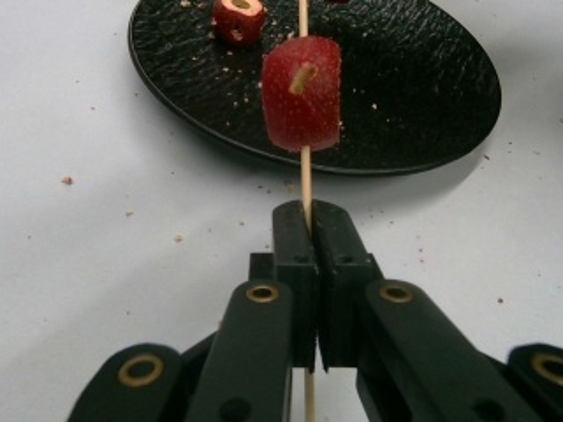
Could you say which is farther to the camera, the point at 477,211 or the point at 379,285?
the point at 477,211

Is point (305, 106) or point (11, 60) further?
point (11, 60)

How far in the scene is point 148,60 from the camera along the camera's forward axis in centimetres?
18.2

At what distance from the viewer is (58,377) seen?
0.118 meters

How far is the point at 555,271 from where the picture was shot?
174 millimetres

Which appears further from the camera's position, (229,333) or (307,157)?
(307,157)

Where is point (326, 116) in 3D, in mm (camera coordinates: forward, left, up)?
(98, -11, 24)

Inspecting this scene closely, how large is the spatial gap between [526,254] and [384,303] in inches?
5.65

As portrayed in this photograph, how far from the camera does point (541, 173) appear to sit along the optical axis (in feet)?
0.698

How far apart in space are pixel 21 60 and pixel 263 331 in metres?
0.221

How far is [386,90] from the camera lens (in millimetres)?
220

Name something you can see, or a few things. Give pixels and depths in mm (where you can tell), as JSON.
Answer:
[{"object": "skewer", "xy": [303, 180]}, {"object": "black plate", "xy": [438, 97], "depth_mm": 216}]

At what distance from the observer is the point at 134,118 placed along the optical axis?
7.44 inches

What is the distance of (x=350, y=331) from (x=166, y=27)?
198 millimetres

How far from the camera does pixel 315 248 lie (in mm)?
92

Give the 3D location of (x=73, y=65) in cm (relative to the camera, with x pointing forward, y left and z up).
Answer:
(20.5, 11.5, 8.0)

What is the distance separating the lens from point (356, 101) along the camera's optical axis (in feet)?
0.688

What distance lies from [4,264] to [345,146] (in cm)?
14.6
